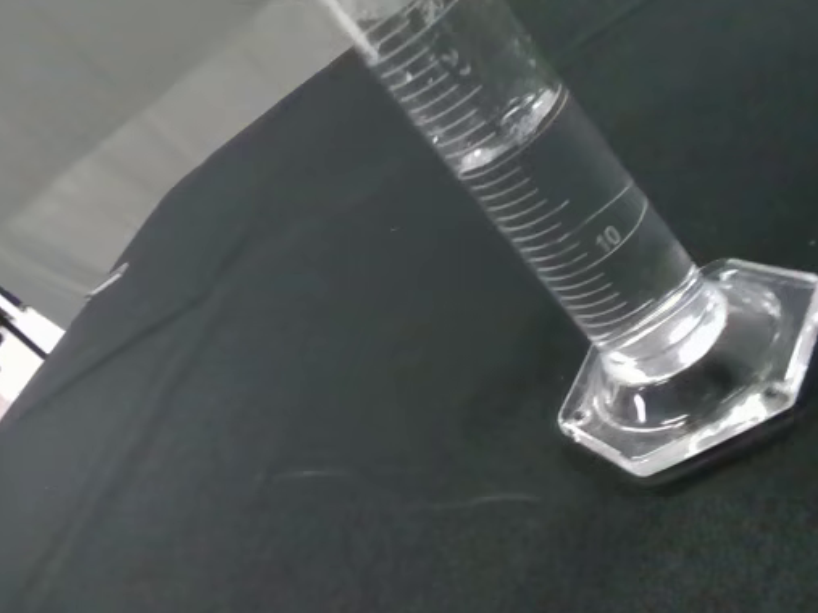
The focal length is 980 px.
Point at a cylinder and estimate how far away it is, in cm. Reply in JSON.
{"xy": [446, 44], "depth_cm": 17.6}
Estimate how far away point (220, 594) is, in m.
0.298
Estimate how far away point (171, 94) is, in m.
1.498
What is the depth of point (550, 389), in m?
0.255
